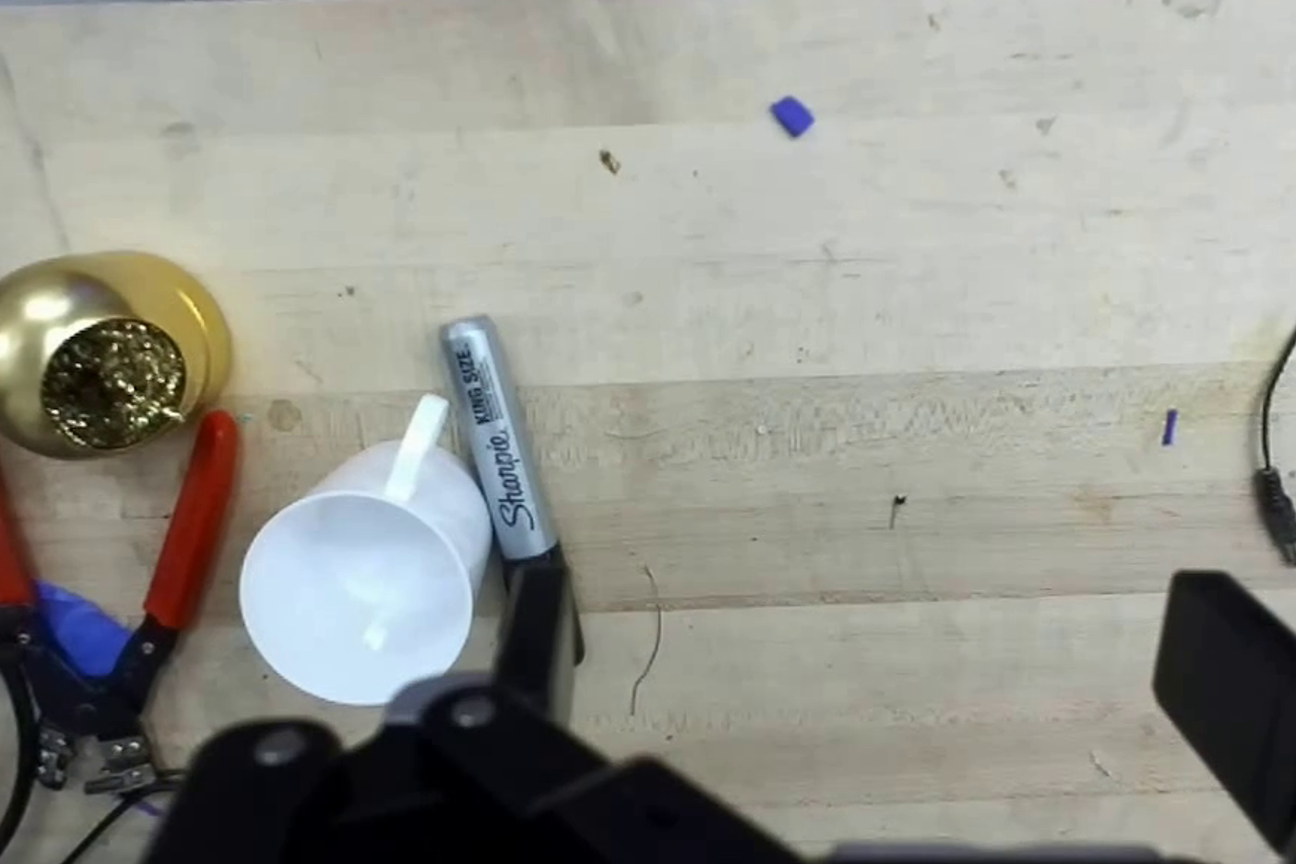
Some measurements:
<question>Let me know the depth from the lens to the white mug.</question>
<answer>Roughly 34.4 cm.</answer>
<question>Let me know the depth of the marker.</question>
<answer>Roughly 39.4 cm.</answer>
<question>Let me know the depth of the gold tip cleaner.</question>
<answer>Roughly 34.6 cm.</answer>
